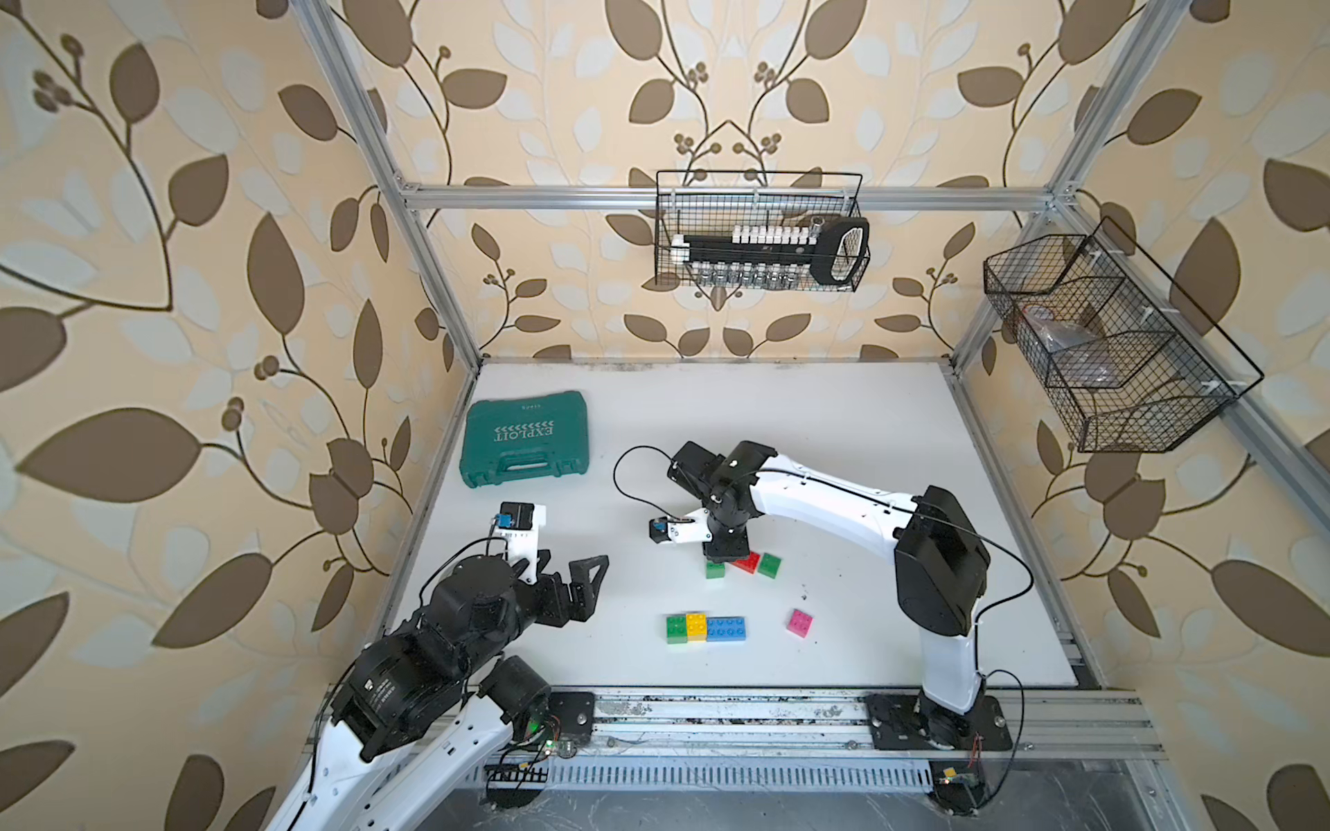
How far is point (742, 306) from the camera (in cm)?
114.3
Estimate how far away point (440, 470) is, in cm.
109.5
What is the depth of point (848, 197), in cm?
91.1
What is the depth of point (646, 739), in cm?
74.3
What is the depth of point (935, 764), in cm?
72.6
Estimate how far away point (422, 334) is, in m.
1.059
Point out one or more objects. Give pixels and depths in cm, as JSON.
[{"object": "yellow lego brick", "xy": [697, 622], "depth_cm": 81.3}, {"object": "green lego brick front row", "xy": [676, 626], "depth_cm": 81.3}, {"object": "pink lego brick", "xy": [799, 623], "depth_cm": 83.2}, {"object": "plastic bag in basket", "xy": [1079, 354], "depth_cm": 71.0}, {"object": "black white socket tool set", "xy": [832, 251], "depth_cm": 84.8}, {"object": "blue lego brick", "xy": [717, 628], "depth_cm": 82.7}]
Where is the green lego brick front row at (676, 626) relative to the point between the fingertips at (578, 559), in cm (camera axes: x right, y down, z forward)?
13.0, 14.3, 12.9
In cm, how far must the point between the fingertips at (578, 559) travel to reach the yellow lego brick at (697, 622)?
24.9
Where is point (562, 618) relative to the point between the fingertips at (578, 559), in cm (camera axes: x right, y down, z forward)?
0.4, 3.5, -10.6
